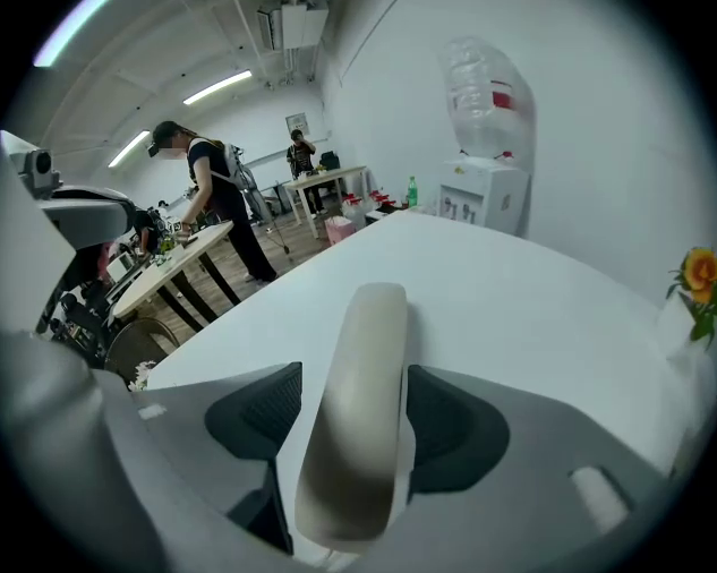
How far away does the surface at 317,176 sit from the point where this was shot? Answer: about 200.1 centimetres
What's the camera depth reading for the surface at 332,212? Answer: about 301.7 centimetres
Please tell me the depth of the surface at 384,365 as seen from the camera. Answer: about 10.1 centimetres
In the actual world, the surface at 293,163 is how far from the surface at 317,176? Answer: about 83.8 centimetres
Is the surface at 393,265 further away from the camera than the surface at 293,163? Answer: no
What is the depth value of the surface at 400,261? Answer: about 24.8 centimetres
How far into the scene is the surface at 347,357, counting from the camera? Answer: about 10.5 centimetres
Between the surface at 332,212 and the surface at 347,357, what's the distance? Answer: about 327.9 centimetres
